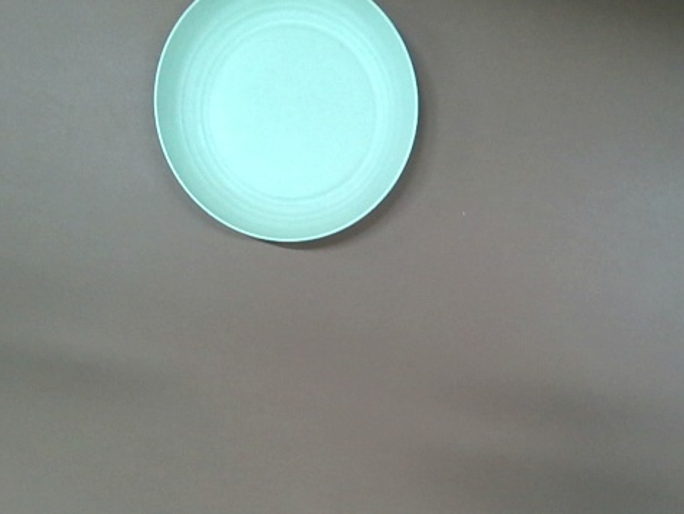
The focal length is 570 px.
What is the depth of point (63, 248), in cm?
52.8
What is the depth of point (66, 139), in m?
0.51
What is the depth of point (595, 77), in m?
0.49
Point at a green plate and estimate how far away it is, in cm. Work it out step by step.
Position in the image: (287, 108)
Edges: (153, 109), (418, 109)
Apparent size = 418 - 153 = 265 px
True size ≈ 23.1 cm
Distance = focal length * true size / apparent size = 570 * 23.1 / 265 = 49.7 cm
